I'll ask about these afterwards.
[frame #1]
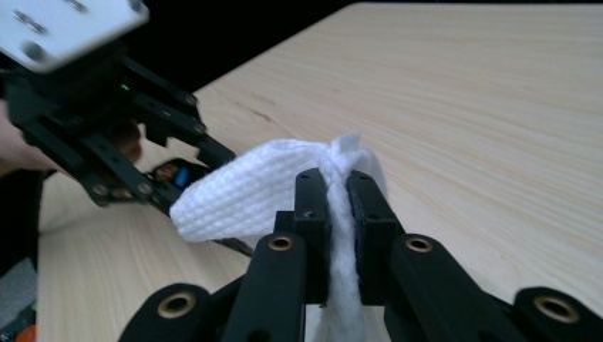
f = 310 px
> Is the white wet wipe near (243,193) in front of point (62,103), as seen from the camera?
yep
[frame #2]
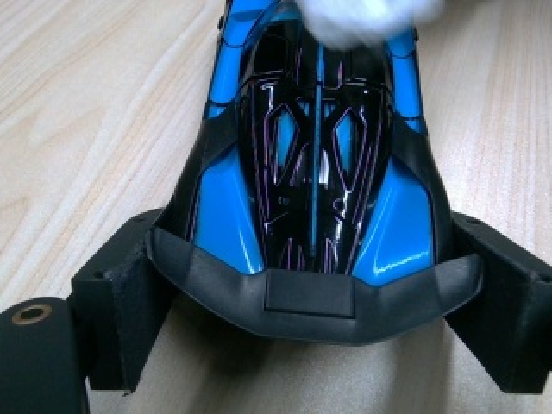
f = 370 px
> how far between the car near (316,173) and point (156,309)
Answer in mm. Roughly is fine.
44
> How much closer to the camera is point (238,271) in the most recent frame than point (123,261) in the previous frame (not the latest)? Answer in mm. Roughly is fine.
187
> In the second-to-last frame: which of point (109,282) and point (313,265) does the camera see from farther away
point (109,282)
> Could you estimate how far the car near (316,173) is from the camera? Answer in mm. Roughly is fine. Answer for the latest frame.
76
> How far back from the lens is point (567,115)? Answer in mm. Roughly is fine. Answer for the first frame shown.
230
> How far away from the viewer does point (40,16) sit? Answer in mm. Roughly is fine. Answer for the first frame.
141
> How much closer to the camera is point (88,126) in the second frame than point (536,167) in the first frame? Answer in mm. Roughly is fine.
74
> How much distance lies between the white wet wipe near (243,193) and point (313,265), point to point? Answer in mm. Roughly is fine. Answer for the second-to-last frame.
54
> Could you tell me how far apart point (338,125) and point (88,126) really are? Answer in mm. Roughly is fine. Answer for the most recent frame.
97
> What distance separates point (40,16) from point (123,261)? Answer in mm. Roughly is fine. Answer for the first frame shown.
185
